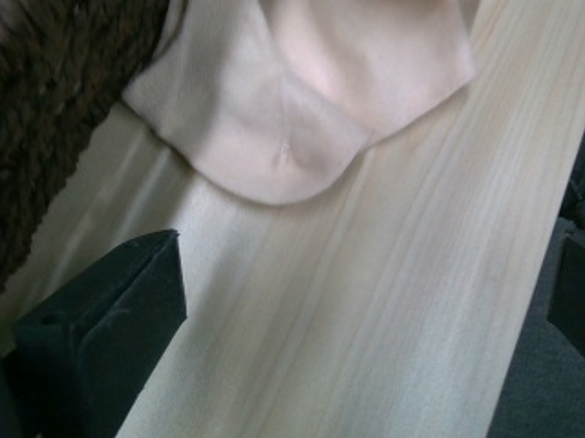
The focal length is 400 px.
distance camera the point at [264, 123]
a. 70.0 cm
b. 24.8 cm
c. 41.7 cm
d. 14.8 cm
d.
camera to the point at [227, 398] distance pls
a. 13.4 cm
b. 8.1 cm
a.
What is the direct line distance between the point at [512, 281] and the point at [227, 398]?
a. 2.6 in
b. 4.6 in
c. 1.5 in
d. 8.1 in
b.
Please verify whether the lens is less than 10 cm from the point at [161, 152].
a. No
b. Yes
a.
